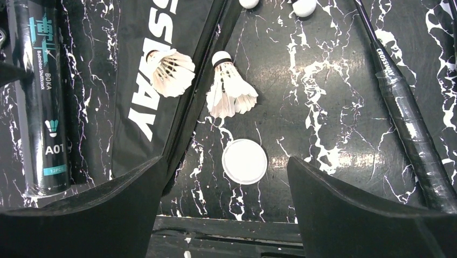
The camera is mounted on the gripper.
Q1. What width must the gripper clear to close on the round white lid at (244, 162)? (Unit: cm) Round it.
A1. about 7 cm

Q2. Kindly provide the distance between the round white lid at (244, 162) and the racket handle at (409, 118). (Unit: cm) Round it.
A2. about 20 cm

